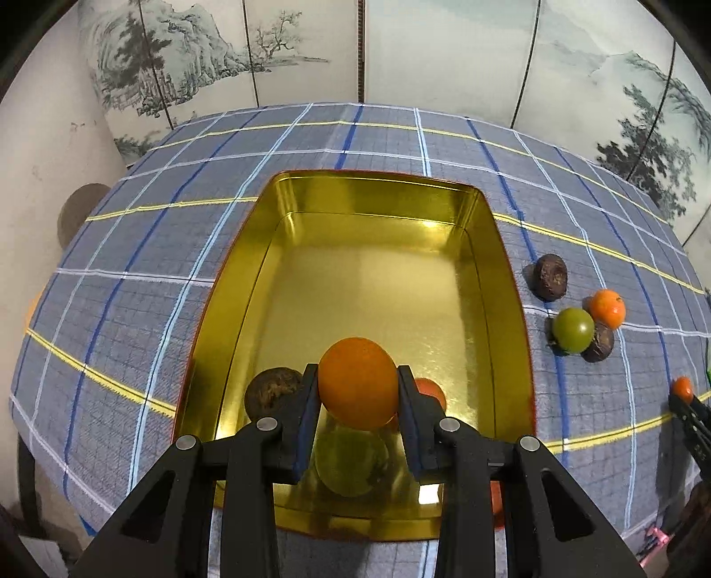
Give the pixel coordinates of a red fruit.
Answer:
[429,390]

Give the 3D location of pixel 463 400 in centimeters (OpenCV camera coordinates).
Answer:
(6.8, 6.3, 15.6)

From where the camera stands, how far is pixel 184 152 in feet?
1.17

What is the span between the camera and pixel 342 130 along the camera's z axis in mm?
357

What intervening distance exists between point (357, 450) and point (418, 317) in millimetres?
103

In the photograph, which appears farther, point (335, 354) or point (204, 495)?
point (335, 354)

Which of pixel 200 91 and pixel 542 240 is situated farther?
pixel 200 91

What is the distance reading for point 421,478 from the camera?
6.5 cm

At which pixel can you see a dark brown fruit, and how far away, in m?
[269,390], 0.136 m

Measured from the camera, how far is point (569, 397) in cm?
15.0

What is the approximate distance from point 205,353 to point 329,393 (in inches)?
3.40

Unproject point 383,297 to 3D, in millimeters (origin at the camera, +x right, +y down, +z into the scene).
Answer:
(20, -3, 197)

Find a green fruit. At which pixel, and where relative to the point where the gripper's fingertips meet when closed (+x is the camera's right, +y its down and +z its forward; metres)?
(349, 464), offset (-0.003, 0.042, -0.019)

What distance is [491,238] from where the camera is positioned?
0.580 feet

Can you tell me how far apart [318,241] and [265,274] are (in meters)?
0.05

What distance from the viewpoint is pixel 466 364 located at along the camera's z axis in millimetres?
168

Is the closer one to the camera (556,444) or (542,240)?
(556,444)

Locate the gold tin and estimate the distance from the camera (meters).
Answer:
(507, 277), 0.154 meters

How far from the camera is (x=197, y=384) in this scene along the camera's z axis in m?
0.13

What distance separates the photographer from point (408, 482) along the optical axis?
130 millimetres

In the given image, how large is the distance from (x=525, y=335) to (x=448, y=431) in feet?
0.29
